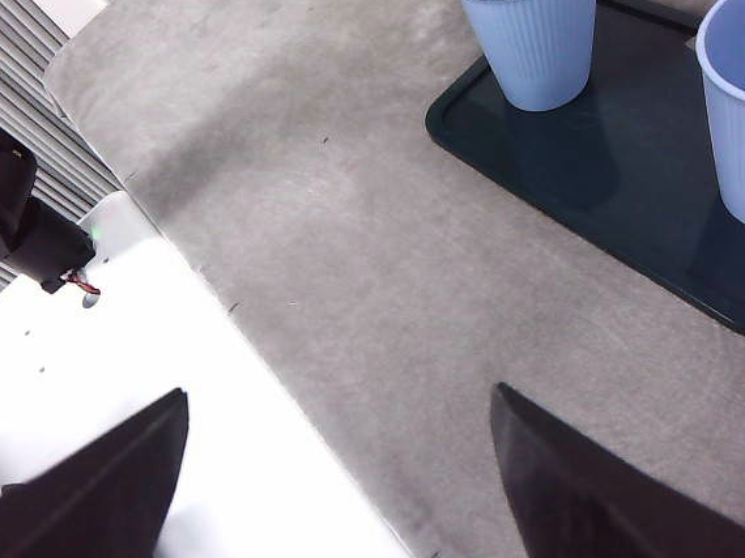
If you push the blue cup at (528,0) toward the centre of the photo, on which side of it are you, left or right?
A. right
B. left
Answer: A
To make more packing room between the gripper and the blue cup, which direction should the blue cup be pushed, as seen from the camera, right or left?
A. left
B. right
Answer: B
